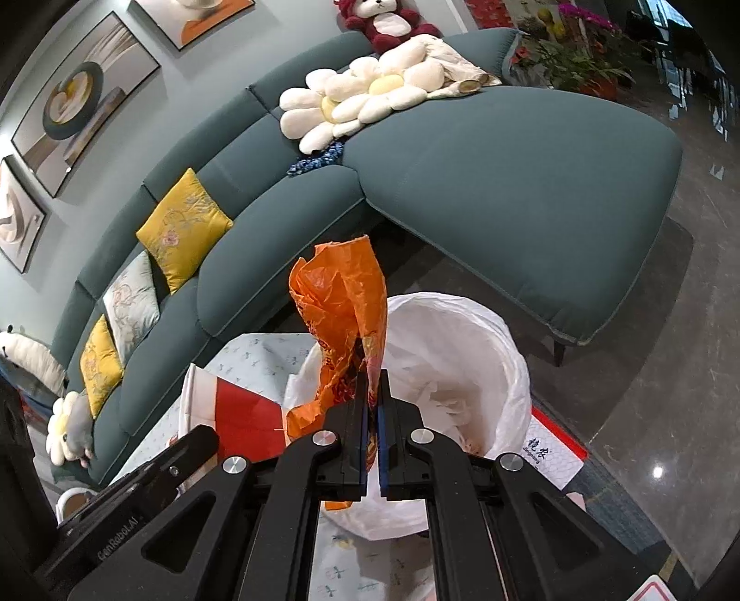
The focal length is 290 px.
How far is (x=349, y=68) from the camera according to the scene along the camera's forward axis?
1035 mm

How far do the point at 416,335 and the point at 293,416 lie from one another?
0.737 ft

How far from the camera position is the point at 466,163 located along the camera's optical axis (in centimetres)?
53.5

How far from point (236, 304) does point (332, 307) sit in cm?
81.6

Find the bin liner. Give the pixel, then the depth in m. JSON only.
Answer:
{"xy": [462, 333], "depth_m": 0.310}

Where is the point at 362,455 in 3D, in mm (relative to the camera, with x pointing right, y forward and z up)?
(-3, 77, -42)

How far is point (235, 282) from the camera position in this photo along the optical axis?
825 millimetres

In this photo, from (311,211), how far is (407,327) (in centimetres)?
62.5

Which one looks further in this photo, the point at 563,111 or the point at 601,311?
the point at 563,111

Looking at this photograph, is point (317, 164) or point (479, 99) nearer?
point (479, 99)

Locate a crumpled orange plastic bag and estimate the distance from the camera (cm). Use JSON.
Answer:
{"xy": [342, 301], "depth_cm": 12.5}

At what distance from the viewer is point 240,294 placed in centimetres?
82.7

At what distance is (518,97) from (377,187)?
539 mm

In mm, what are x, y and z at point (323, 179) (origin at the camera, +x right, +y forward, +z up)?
(-163, 867, 433)

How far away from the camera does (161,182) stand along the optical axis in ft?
3.388

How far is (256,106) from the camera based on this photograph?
3.506ft

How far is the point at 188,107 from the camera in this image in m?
0.983

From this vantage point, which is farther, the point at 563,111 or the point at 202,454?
the point at 563,111

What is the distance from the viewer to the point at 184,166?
1.046 metres
